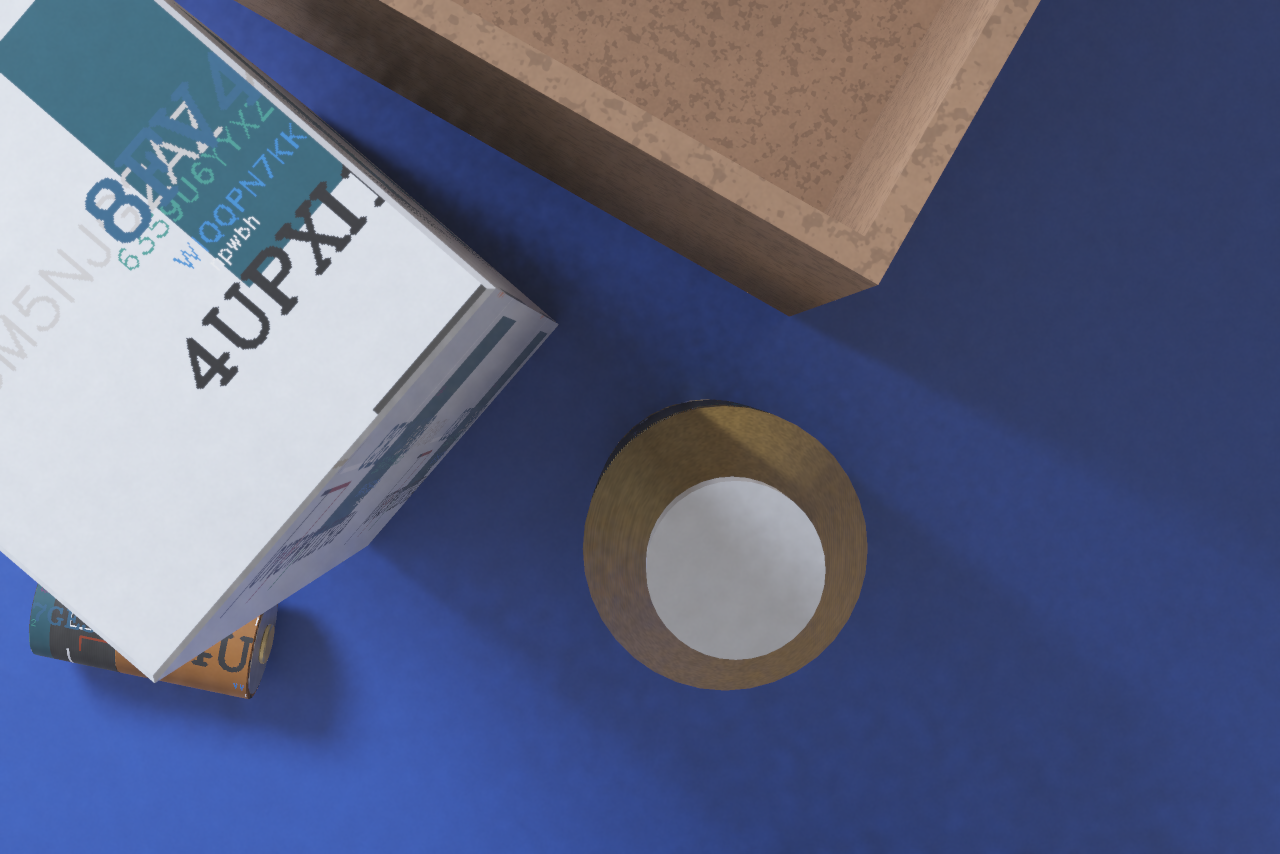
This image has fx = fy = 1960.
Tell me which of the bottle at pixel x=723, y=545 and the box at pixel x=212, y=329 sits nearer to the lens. box
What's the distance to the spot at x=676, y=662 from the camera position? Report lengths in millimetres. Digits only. 360
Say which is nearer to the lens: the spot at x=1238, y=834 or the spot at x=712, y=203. spot at x=712, y=203
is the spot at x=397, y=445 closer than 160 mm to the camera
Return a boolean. False
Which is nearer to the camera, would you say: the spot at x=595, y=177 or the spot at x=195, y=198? spot at x=195, y=198
